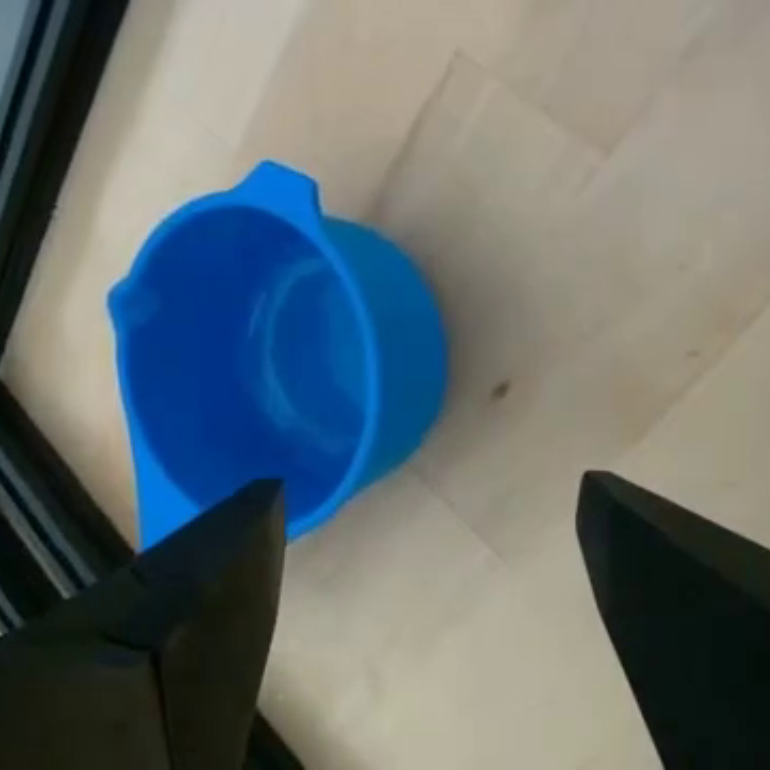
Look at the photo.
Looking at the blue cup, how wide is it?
8.5 cm.
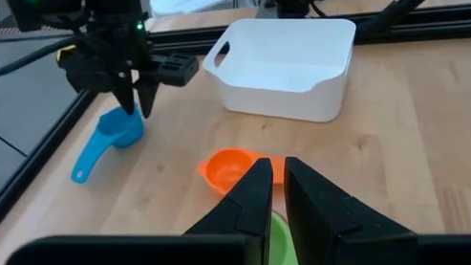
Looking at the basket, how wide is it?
19.8 cm.
